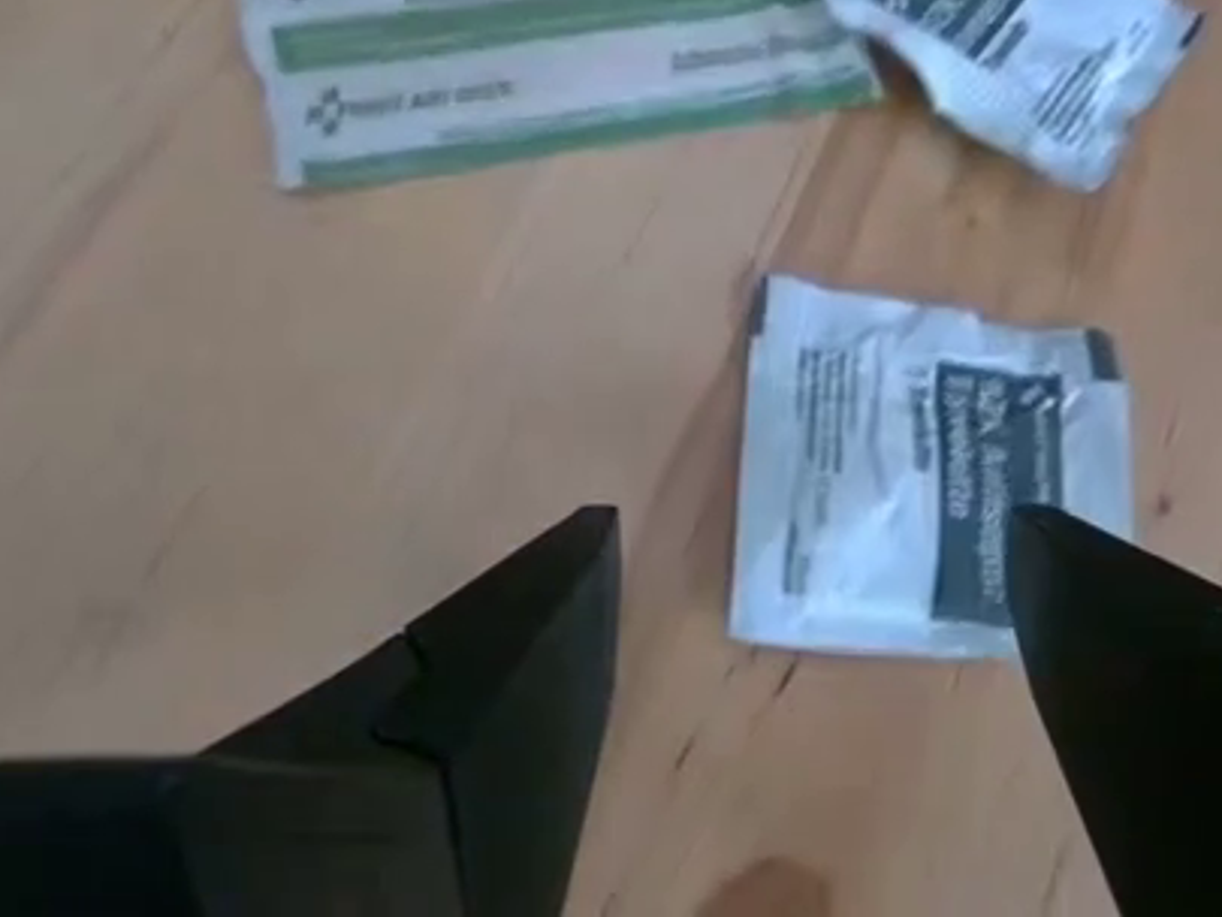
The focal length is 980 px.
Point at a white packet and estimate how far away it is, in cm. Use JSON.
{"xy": [930, 472], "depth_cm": 13.3}
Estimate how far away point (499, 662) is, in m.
0.069
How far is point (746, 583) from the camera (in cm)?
12.4
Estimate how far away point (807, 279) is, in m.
0.139
